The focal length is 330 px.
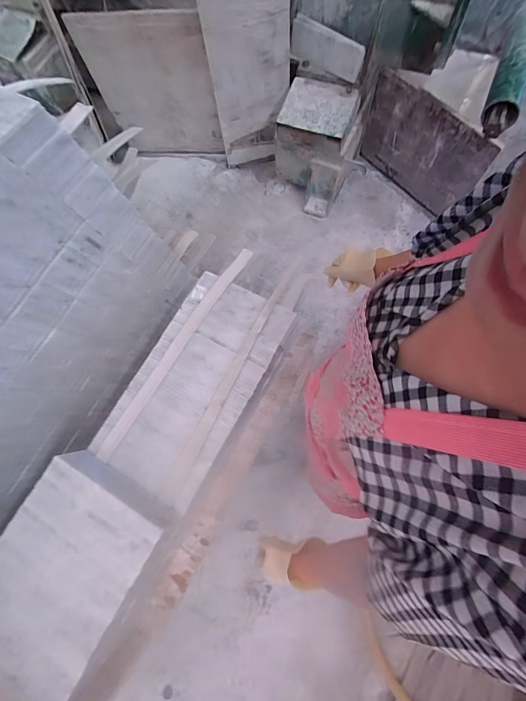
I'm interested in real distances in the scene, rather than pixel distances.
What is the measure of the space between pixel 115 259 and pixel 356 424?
0.74 m

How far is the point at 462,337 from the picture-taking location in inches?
8.87

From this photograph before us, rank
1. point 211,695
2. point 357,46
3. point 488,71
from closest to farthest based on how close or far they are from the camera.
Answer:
point 211,695
point 357,46
point 488,71

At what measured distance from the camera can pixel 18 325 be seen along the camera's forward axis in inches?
26.07

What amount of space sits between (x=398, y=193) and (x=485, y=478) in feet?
5.77

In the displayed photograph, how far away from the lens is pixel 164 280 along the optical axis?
41.33 inches

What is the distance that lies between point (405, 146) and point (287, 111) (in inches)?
21.71

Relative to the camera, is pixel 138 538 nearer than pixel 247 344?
Yes

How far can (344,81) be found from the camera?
1.33m

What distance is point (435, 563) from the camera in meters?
0.24

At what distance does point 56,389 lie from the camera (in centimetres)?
84.9

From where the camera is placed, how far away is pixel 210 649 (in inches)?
43.13

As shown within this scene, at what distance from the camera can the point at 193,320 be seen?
0.94 meters

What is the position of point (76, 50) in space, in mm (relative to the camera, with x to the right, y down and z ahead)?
(-728, -1174, 1309)

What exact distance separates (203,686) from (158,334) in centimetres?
115.5

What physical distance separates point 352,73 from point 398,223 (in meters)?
0.62

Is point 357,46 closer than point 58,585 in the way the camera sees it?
No

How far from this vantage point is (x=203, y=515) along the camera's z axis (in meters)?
1.01

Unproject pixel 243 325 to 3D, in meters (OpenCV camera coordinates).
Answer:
(-0.056, -0.071, 0.938)

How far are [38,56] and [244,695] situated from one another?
272.2cm

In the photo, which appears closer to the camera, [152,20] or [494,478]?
[494,478]

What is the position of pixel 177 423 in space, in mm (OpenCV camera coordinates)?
(-220, 189, 860)

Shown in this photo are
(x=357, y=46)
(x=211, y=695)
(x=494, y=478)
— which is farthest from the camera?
(x=357, y=46)
